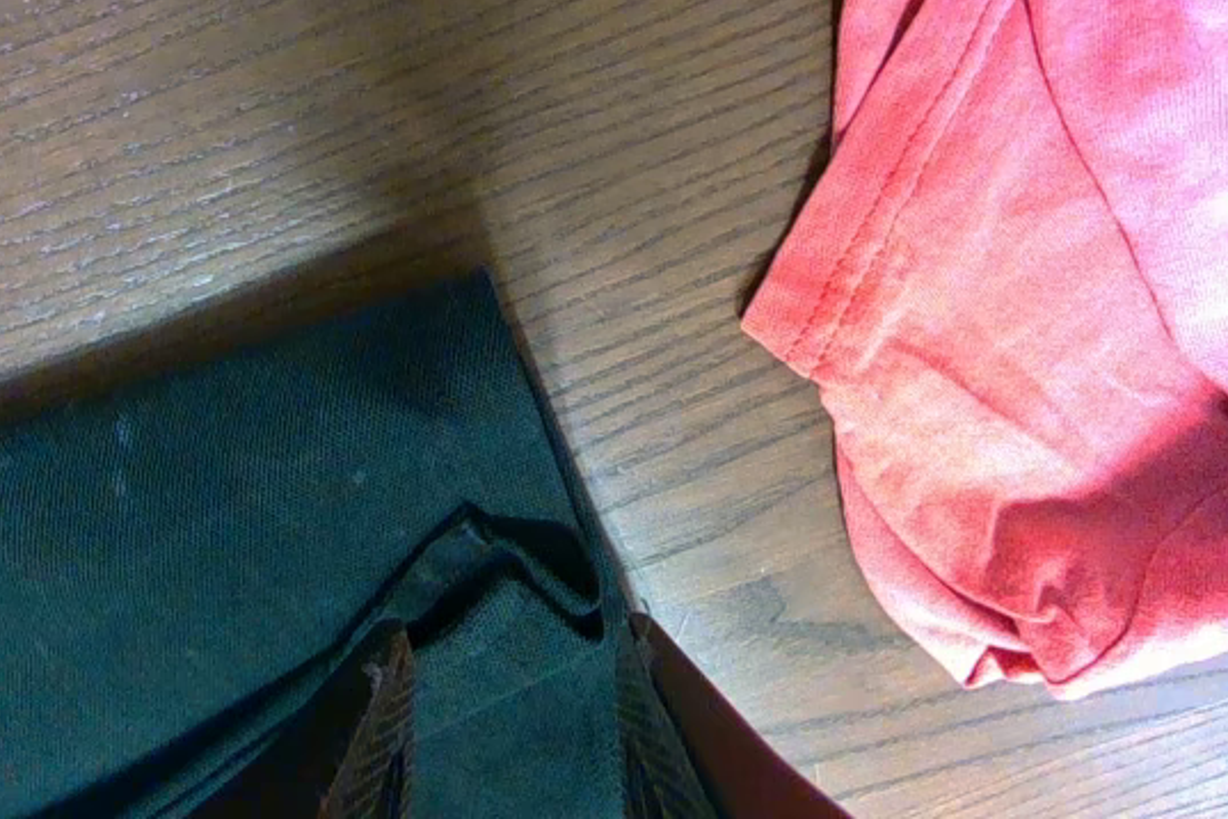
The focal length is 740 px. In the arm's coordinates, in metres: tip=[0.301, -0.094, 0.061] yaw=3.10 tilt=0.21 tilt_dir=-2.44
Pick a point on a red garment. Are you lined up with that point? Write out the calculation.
Red garment: at (1002, 300)
Going straight down, the gripper lands at: (461, 472)
Error right in the image ≈ 0.122 m
Error up in the image ≈ 0.036 m
Image right, in the arm's axes = (cos(yaw), sin(yaw)) = (cos(3.10), sin(3.10)) = (-0.999, 0.042)
Image up, in the arm's axes = (-sin(yaw), cos(yaw)) = (-0.042, -0.999)
Move = error right × image right + error up × image up = 0.122 × (-0.999, 0.042) + 0.036 × (-0.042, -0.999) = (-0.123, -0.031) m
Goal = tip + move = (0.301, -0.094) + (-0.123, -0.031) = (0.178, -0.125) m
Distance to move = √((-0.123)² + (-0.031)²) = 0.127 m
Lined up (within 0.02 m)? 0.127 ≥ 0.02, so no
